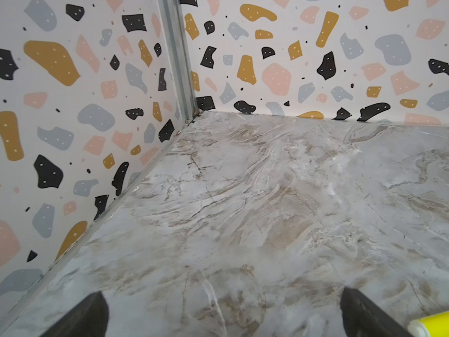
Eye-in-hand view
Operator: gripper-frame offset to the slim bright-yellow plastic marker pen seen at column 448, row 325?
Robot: Right: 15.8 centimeters, down: 7.7 centimeters, forward: 4.0 centimeters
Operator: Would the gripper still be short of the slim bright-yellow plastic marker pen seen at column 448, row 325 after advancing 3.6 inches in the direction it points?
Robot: No
